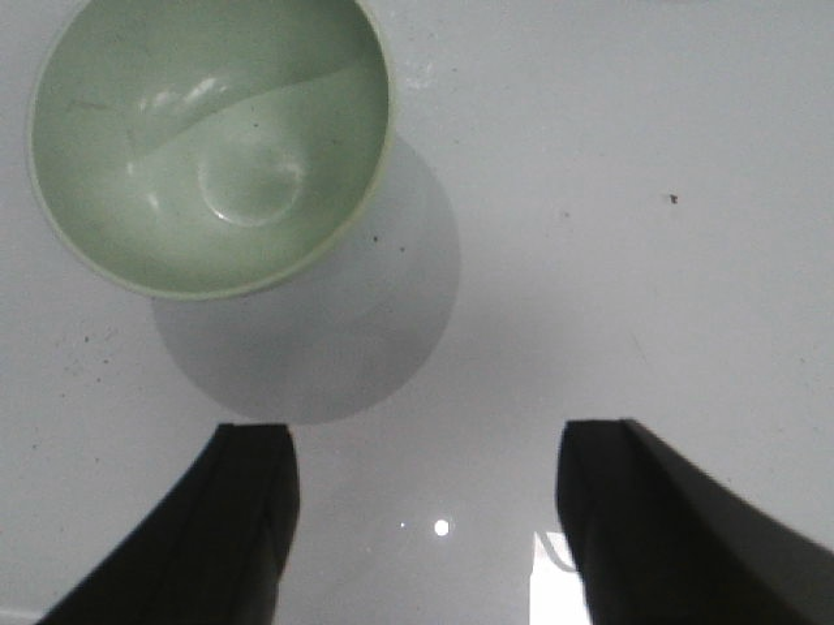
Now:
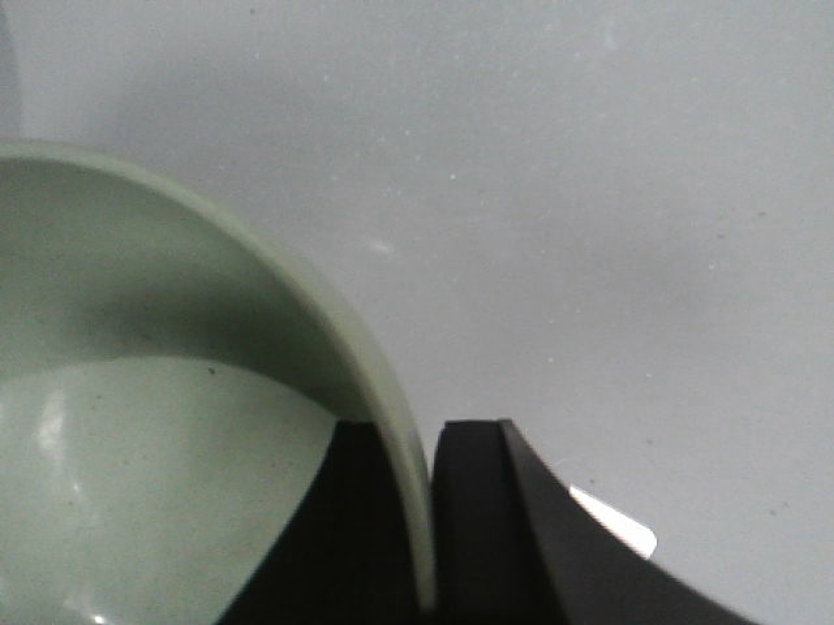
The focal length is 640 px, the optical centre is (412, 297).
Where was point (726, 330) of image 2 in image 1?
[234, 99]
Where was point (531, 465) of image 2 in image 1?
on the gripper
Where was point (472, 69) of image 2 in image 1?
[52, 20]
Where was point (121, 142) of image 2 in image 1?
out of view
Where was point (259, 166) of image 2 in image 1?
out of view
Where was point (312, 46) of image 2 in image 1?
out of view
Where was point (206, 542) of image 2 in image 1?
out of view
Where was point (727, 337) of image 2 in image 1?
[236, 102]
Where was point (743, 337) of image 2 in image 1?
[245, 99]
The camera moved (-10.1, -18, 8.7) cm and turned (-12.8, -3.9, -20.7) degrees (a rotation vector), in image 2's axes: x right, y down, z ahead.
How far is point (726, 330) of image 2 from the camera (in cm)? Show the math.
Match in image 1: (234, 99)
Lens distortion: small
With the camera's turn undone = (234, 99) rotated by (12.8, 3.9, 20.7) degrees = (378, -115)
Disparity in y = -115 - 330 = -445 px
Pixels from centre = -115 - 297 = -412 px
Depth = (focal length * move down - pixels from centre * move ahead) / disparity = (640 * (-18) - (-412) * 8.7) / (-445) = (-11520 - (-3584.4)) / (-445) = -7935.6 / (-445) = 17.8 cm
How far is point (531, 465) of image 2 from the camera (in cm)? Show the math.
Match in image 1: it moves with the camera, so can't triangulate
Depth by eye ≈ 9.7 cm
